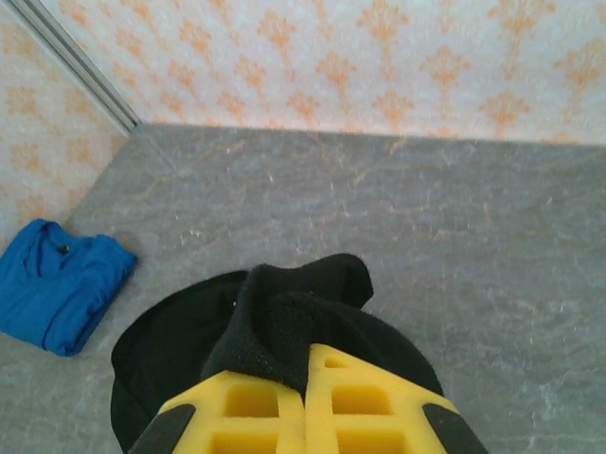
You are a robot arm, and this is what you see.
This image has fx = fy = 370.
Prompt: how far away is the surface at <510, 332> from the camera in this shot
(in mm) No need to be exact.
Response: 358

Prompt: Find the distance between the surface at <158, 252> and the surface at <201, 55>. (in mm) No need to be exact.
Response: 312

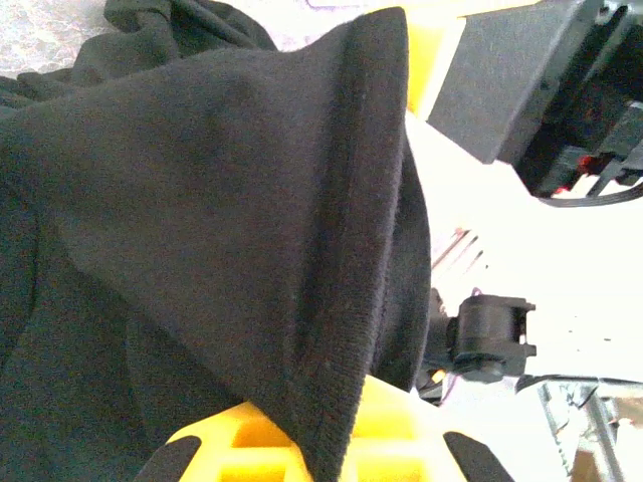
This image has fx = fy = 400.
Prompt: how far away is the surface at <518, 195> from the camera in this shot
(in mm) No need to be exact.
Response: 668

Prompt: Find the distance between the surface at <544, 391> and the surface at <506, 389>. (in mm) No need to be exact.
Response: 198

